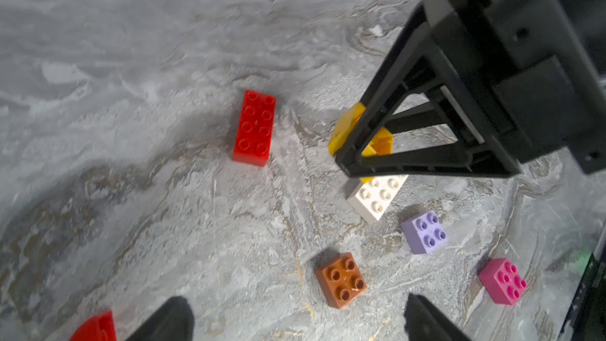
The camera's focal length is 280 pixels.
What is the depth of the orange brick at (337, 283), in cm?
23.9
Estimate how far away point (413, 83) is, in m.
0.130
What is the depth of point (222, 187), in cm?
24.3
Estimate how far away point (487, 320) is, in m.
0.285
